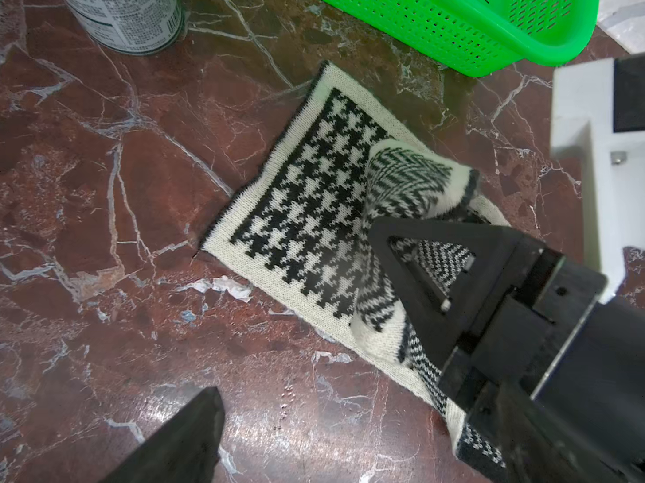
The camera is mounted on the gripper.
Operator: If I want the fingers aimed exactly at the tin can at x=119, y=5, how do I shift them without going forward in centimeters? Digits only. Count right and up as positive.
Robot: [-15.2, 12.4]
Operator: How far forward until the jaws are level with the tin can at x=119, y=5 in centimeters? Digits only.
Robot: 16.8
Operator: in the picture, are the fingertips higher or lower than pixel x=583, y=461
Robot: higher
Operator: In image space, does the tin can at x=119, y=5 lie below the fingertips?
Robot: no
